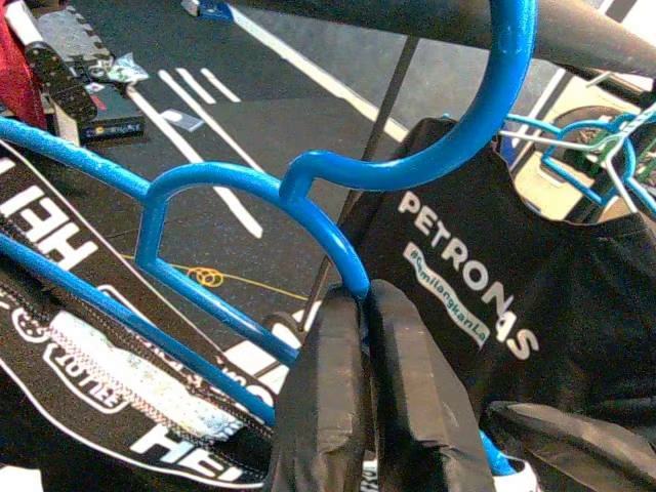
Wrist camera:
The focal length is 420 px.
measured depth of the spot at x=510, y=32:
64 millimetres
direct distance the spot at x=630, y=347–the spot at x=550, y=231:
128 millimetres
range to the spot at x=86, y=95:
912 millimetres
the spot at x=299, y=356 distance to camera:
76 millimetres
direct distance the spot at x=86, y=95–the spot at x=298, y=217:
1031 millimetres
